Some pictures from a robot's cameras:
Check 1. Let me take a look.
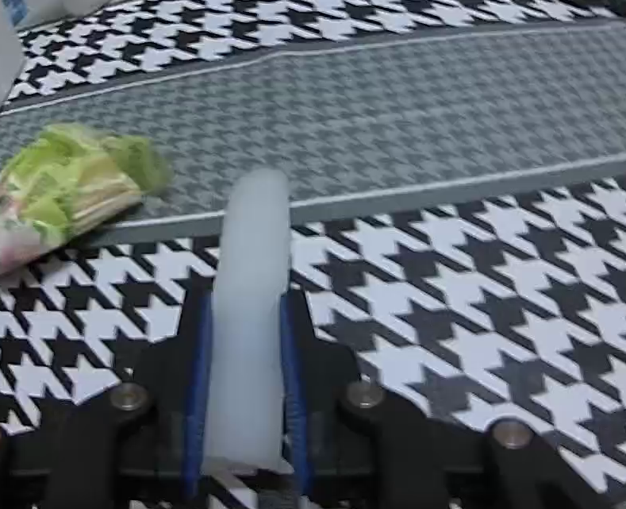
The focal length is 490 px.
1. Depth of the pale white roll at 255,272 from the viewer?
The pale white roll at 255,272 sits about 13.6 cm away.
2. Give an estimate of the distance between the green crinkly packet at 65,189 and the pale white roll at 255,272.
About 8.7 cm apart.
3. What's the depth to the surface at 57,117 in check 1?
Roughly 23.9 cm.
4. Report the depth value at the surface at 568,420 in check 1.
12.4 cm from the camera.
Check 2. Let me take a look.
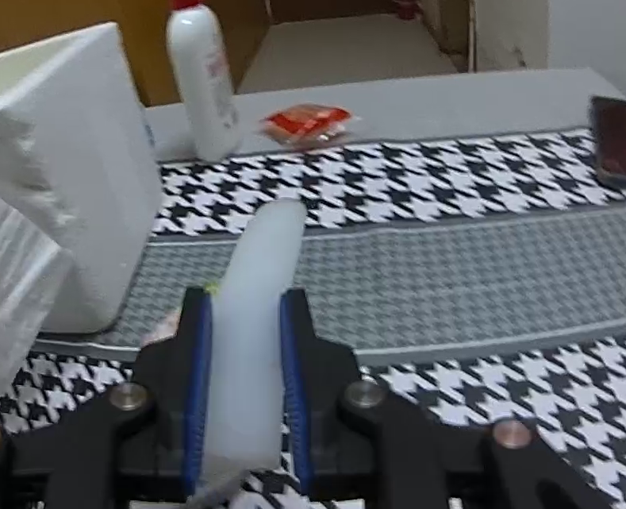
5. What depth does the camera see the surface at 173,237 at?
About 37.1 cm from the camera.
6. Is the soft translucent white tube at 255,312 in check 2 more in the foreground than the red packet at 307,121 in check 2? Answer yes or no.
yes
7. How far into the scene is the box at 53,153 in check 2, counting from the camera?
Estimated at 23.2 cm.
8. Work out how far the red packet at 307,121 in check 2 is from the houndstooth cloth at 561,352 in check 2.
About 30.7 cm.
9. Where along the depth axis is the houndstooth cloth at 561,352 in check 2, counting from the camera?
Its depth is about 24.7 cm.
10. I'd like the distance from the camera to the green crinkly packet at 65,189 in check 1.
About 16.5 cm.
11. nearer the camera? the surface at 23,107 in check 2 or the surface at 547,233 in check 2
The surface at 23,107 in check 2 is closest.
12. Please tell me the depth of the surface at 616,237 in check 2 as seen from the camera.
It's roughly 30.5 cm from the lens.
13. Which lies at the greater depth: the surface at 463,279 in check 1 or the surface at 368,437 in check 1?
the surface at 463,279 in check 1
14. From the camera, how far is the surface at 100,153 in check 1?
The camera is 17.0 cm from the surface at 100,153 in check 1.
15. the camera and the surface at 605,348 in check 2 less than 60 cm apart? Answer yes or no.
yes
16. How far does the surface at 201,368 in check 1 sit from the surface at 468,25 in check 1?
Somewhere around 24.2 cm.
